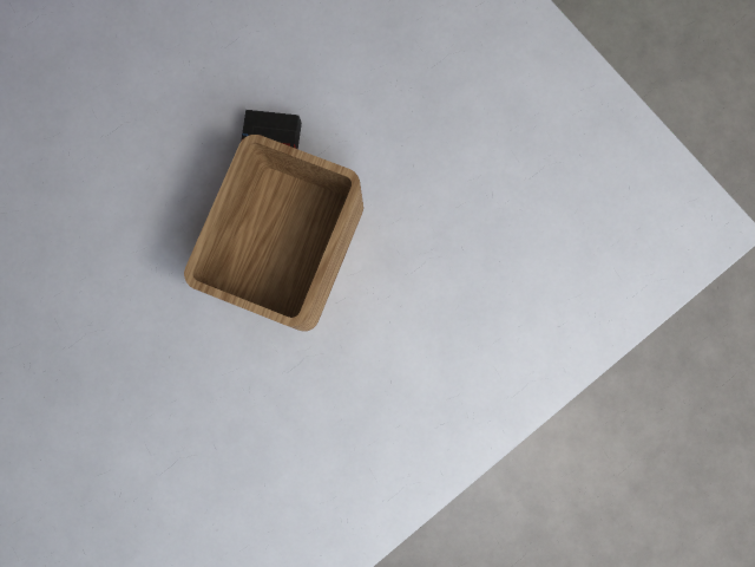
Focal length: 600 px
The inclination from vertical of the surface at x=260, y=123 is 90°.
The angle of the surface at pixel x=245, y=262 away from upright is 90°.
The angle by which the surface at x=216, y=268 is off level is 89°.
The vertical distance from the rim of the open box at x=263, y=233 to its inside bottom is 78 millimeters.
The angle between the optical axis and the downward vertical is 8°.
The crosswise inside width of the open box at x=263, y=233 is 108 millimeters.
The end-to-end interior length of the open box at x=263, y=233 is 144 millimeters.
